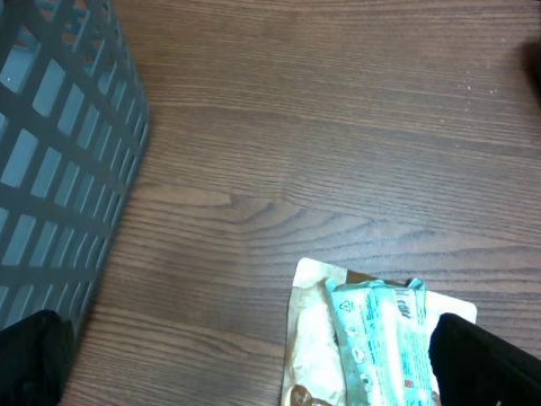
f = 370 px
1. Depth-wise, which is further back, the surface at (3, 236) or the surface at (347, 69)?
the surface at (347, 69)
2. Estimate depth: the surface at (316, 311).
around 30.8 cm
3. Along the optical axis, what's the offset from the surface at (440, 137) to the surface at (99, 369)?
around -4.8 cm
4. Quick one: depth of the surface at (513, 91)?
around 37.2 cm
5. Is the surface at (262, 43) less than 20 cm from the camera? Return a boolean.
false
